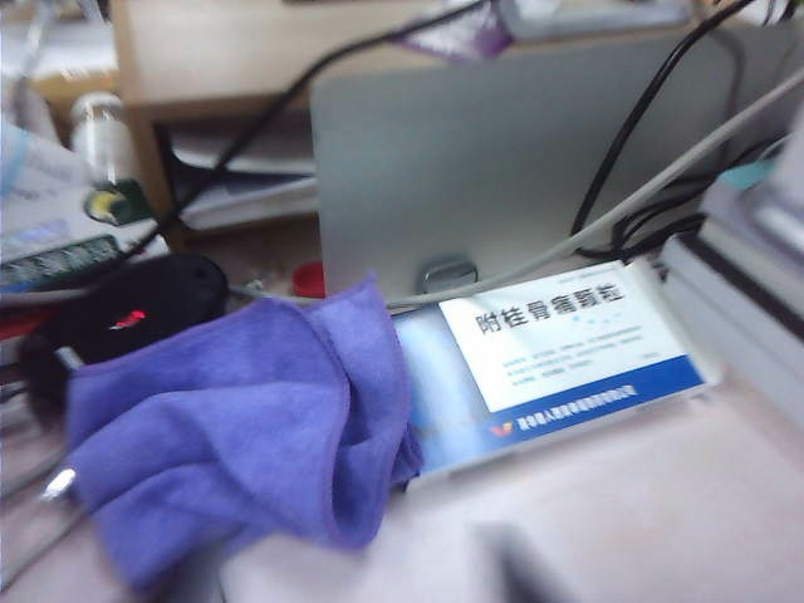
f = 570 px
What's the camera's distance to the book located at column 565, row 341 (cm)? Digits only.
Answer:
33.8
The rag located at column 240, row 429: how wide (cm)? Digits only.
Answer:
15.3
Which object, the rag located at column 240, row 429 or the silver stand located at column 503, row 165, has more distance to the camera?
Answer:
silver stand
